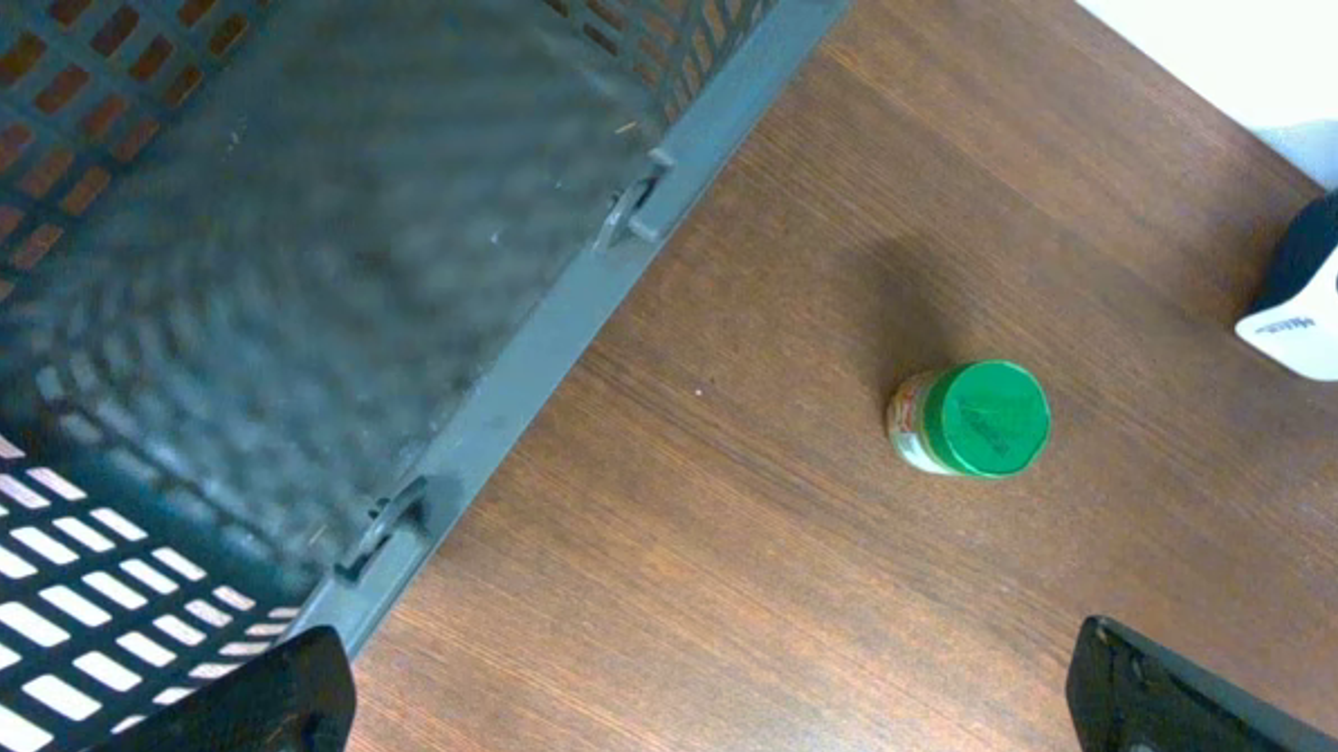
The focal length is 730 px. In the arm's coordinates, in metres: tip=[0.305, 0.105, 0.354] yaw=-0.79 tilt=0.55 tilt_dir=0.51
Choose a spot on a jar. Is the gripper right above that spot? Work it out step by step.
Jar: at (970, 418)
Where the gripper would land: (621, 499)
Error right in the picture ≈ 0.189 m
Error up in the picture ≈ 0.049 m
Picture right, in the arm's axes = (cos(yaw), sin(yaw)) = (cos(-0.79), sin(-0.79)) = (0.704, -0.710)
Picture up, in the arm's axes = (-sin(yaw), cos(yaw)) = (0.710, 0.704)
Move = error right × picture right + error up × picture up = 0.189 × (0.704, -0.710) + 0.049 × (0.710, 0.704) = (0.168, -0.100) m
Target = tip + move = (0.305, 0.105) + (0.168, -0.100) = (0.473, 0.005) m
Distance to move = √(0.168² + (-0.100)²) = 0.196 m
Lined up (within 0.02 m)? 0.196 ≥ 0.02, so no
